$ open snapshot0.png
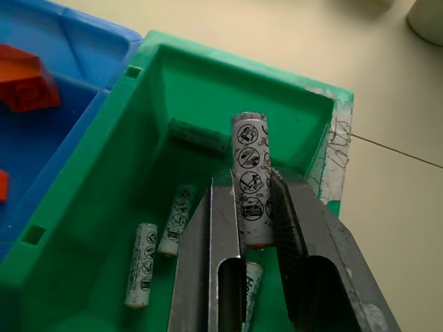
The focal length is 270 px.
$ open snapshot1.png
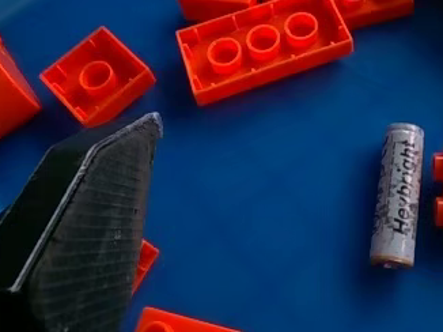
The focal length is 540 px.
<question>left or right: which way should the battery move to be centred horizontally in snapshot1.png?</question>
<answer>Left</answer>
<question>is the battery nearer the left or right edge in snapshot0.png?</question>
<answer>Left</answer>
